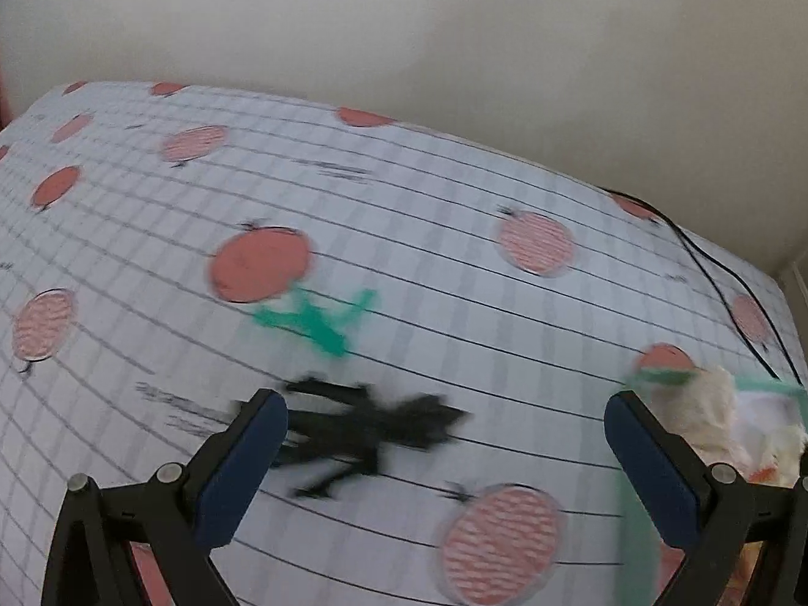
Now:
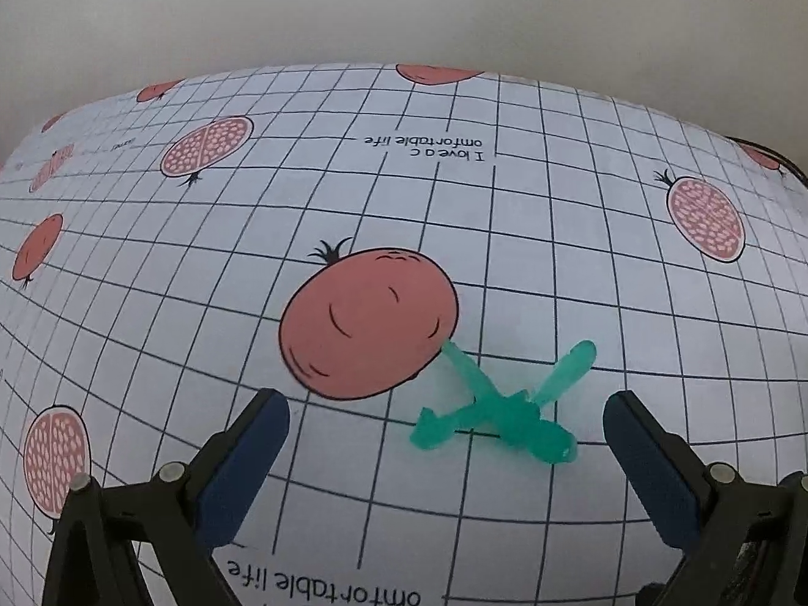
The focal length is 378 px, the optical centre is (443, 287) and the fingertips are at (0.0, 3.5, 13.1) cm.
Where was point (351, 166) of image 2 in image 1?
[282, 175]
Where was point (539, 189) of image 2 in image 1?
[392, 205]
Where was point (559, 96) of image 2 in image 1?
[446, 144]
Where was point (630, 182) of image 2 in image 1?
[469, 209]
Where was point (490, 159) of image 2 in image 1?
[368, 183]
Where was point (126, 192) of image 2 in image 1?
[132, 163]
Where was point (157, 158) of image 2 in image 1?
[159, 143]
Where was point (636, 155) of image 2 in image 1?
[488, 192]
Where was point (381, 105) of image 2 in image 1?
[316, 137]
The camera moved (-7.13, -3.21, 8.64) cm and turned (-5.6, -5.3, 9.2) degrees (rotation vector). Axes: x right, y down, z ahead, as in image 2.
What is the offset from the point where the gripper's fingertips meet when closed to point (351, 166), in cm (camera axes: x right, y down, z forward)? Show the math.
Same point in image 1: (282, 175)
Lens distortion: too large to triangulate
Depth ≈ 18.5 cm
Right of the camera ≈ -4.8 cm
Down from the camera ≈ -6.3 cm
Offset = (right, down, depth) − fingertips = (-4.8, -6.3, 18.5) − (0.0, 3.5, 13.1) = (-4.8, -9.8, 5.4) cm
Would the fingertips close on that exact spot? no
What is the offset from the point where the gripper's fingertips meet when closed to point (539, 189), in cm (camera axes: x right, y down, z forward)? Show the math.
Same point in image 1: (392, 205)
Lens distortion: small
With the camera's turn undone = (392, 205) rotated by (5.6, 5.3, -9.2) degrees = (411, 173)
Parallax in x = 411 − 539 = -128 px
Pixels from centre = 411 − 443 = -32 px
Depth = (focal length × move right − pixels from centre × move ahead) ÷ parallax = (378 × (-7.13) − (-32) × 8.64) ÷ (-128) = (-2695.14 − (-276.48)) ÷ (-128) = -2418.66 ÷ (-128) = 18.9 cm
Right of the camera ≈ 5.0 cm
Down from the camera ≈ -5.1 cm
Offset = (right, down, depth) − fingertips = (5.0, -5.1, 18.9) − (0.0, 3.5, 13.1) = (5.0, -8.6, 5.8) cm
Would the fingertips close on that exact spot? no
